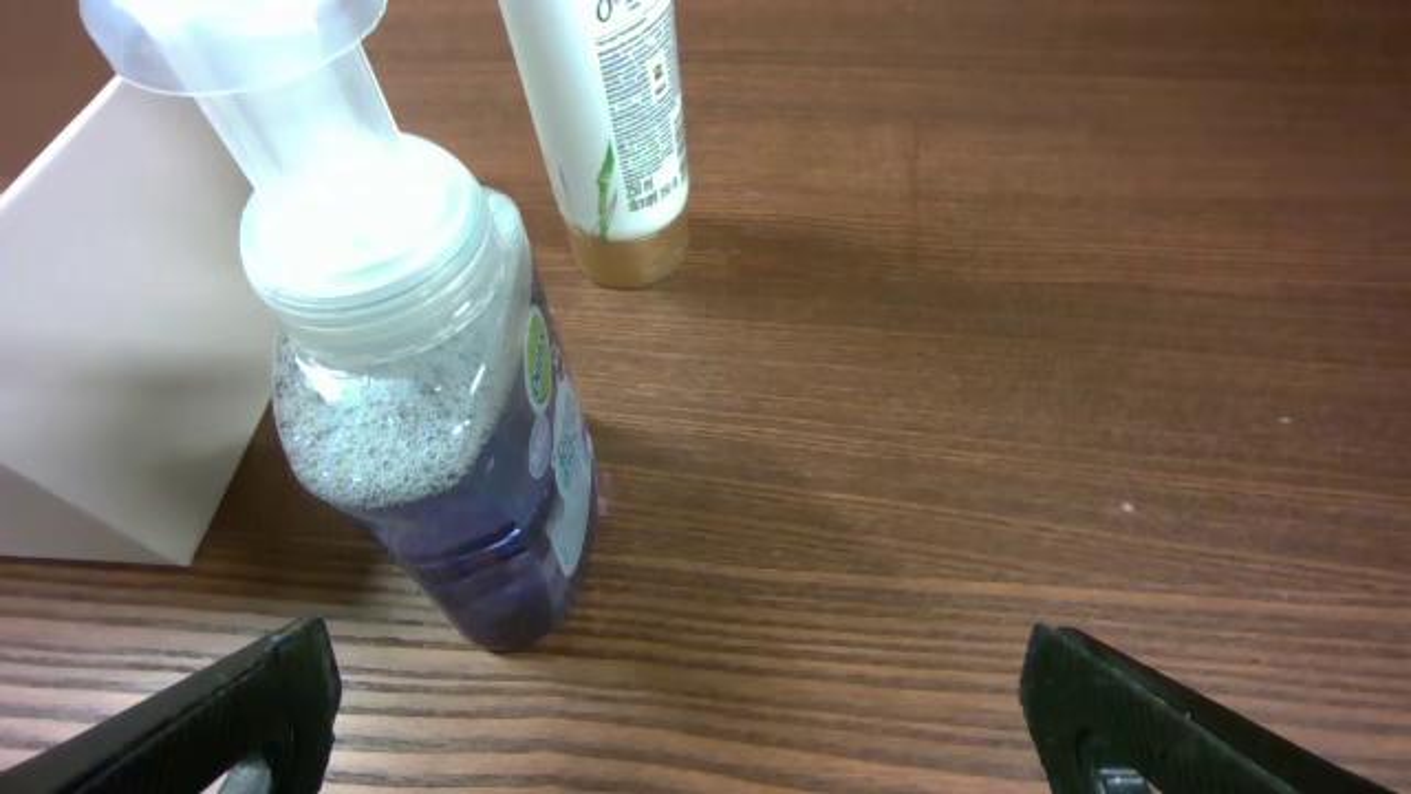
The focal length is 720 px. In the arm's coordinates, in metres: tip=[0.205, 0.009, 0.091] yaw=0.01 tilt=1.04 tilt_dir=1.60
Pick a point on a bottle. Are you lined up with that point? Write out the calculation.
Bottle: pixel (442, 398)
Spot straight below the gripper: (711, 772)
Gap right in the image ≈ -0.047 m
Gap up in the image ≈ 0.046 m
Image right, in the arm's axes = (cos(yaw), sin(yaw)) = (cos(0.01), sin(0.01)) = (1.000, 0.010)
Image up, in the arm's axes = (-sin(yaw), cos(yaw)) = (-0.010, 1.000)
Move = gap right × image right + gap up × image up = -0.047 × (1.000, 0.010) + 0.046 × (-0.010, 1.000) = (-0.047, 0.046) m
Goal = tip + move = (0.205, 0.009) + (-0.047, 0.046) = (0.158, 0.055) m
Length of the move = √((-0.047)² + 0.046²) = 0.066 m
Lined up (within 0.02 m)? 0.066 ≥ 0.02, so no
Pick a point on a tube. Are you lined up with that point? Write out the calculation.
Tube: pixel (600, 133)
Spot straight below the gripper: (711, 772)
Gap right in the image ≈ -0.033 m
Gap up in the image ≈ 0.169 m
Image right, in the arm's axes = (cos(yaw), sin(yaw)) = (cos(0.01), sin(0.01)) = (1.000, 0.010)
Image up, in the arm's axes = (-sin(yaw), cos(yaw)) = (-0.010, 1.000)
Move = gap right × image right + gap up × image up = -0.033 × (1.000, 0.010) + 0.169 × (-0.010, 1.000) = (-0.035, 0.169) m
Goal = tip + move = (0.205, 0.009) + (-0.035, 0.169) = (0.170, 0.178) m
Length of the move = √((-0.035)² + 0.169²) = 0.173 m
Lined up (within 0.02 m)? 0.173 ≥ 0.02, so no
